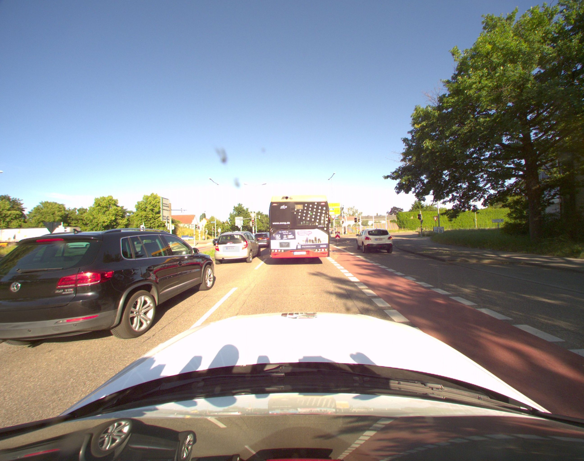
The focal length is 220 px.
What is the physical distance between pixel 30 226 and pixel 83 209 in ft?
33.7

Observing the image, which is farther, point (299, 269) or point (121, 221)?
point (121, 221)

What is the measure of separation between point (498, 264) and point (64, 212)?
273 feet

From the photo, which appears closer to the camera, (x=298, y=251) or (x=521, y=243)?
(x=298, y=251)

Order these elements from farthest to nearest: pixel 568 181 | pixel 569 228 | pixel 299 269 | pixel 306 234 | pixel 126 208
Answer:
1. pixel 126 208
2. pixel 568 181
3. pixel 569 228
4. pixel 306 234
5. pixel 299 269

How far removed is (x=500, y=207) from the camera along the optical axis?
52.3 feet

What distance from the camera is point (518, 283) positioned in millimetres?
6052

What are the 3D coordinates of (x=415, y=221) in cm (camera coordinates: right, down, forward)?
(3498, -211, 6400)

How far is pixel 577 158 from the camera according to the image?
553 inches

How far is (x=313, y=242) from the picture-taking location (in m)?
9.16

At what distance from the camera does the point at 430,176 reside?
48.2ft

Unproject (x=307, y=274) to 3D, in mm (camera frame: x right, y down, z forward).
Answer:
(406, 1537, 7536)

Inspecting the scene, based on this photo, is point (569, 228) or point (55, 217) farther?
point (55, 217)

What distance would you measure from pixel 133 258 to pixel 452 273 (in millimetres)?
8911

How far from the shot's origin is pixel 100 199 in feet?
183

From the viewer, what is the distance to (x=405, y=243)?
741 inches

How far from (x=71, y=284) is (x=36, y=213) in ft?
264

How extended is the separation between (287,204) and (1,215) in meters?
83.4

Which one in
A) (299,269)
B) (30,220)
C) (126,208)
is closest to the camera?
(299,269)

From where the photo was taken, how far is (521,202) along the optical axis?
51.9 feet

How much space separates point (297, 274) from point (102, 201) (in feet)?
223

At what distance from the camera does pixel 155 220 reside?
55991 millimetres

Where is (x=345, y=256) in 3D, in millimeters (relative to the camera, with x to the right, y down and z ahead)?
(2766, 1514, 12124)
